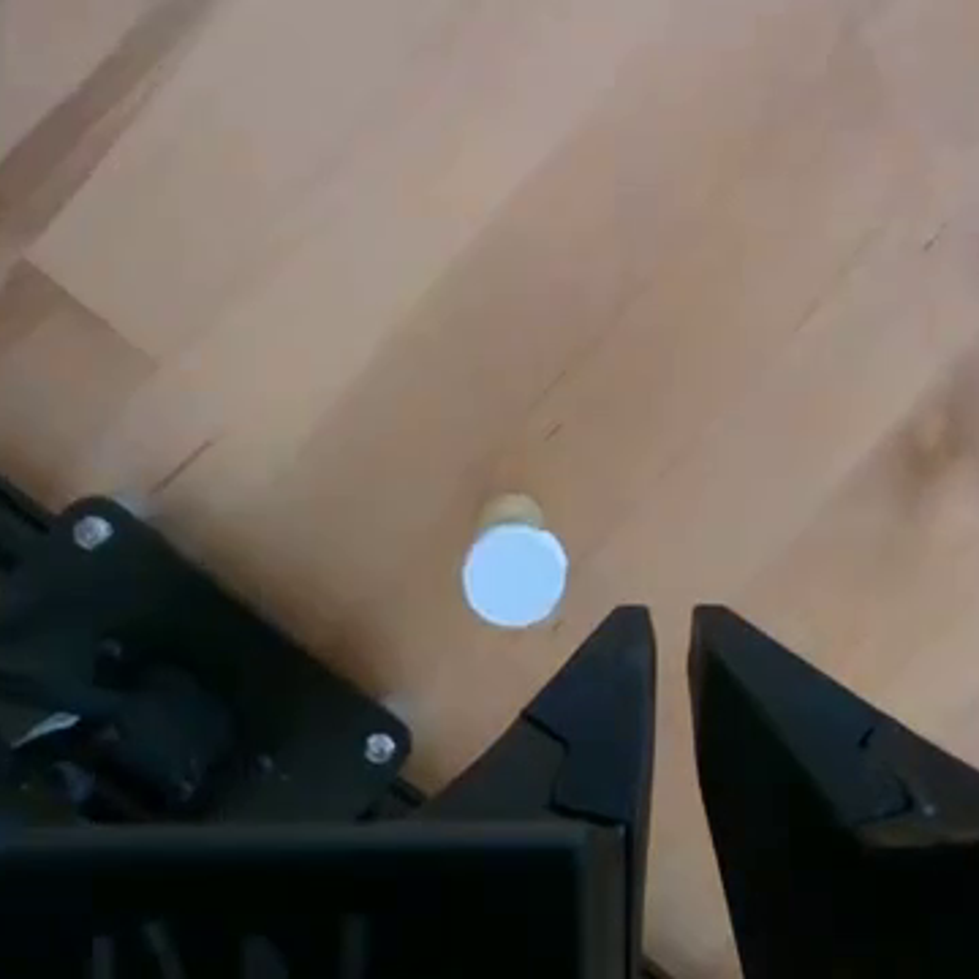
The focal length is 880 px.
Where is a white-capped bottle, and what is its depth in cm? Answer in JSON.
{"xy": [515, 575], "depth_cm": 21.9}
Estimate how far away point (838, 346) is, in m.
0.285
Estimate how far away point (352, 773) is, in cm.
26.1
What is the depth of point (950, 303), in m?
0.288
